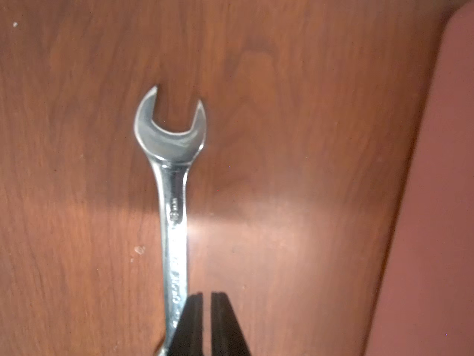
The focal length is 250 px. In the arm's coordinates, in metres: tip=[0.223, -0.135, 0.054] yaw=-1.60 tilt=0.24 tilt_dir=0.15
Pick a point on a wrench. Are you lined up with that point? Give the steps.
Wrench: at (170, 149)
Going straight down, the gripper lands at: (214, 235)
Offset right in the picture: about -0.020 m
Offset up in the picture: about 0.044 m
Picture right, in the arm's axes = (cos(yaw), sin(yaw)) = (cos(-1.60), sin(-1.60)) = (-0.029, -1.000)
Picture up, in the arm's axes = (-sin(yaw), cos(yaw)) = (1.000, -0.029)
Move = offset right * picture right + offset up * picture up = -0.020 * (-0.029, -1.000) + 0.044 * (1.000, -0.029) = (0.045, 0.019) m
Target = tip + move = (0.223, -0.135) + (0.045, 0.019) = (0.268, -0.116) m
Length of the move = sqrt(0.045^2 + 0.019^2) = 0.049 m
Lined up (within 0.02 m)? 0.049 >= 0.02, so no
